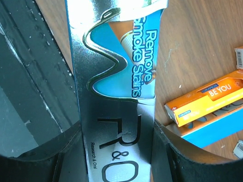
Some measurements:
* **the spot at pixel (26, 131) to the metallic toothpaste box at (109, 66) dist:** 284 millimetres
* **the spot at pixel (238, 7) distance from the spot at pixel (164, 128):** 300 millimetres
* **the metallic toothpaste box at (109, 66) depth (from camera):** 93 millimetres
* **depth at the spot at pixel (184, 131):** 301 millimetres
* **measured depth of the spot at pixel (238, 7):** 300 millimetres
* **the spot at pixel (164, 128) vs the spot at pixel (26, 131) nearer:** the spot at pixel (164, 128)
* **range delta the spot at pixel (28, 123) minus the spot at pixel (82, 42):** 223 millimetres
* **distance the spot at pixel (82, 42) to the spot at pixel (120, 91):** 32 millimetres
